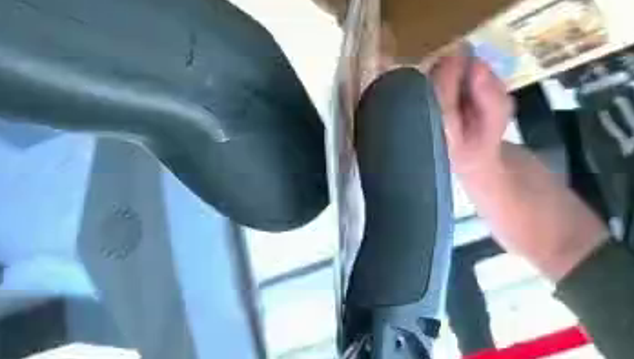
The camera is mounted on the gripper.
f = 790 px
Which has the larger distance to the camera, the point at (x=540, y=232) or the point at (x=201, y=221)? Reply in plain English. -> Probably the point at (x=201, y=221).
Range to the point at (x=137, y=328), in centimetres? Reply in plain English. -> 135 cm, roughly.
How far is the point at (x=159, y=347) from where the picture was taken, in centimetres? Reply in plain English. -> The camera is 131 cm from the point at (x=159, y=347).
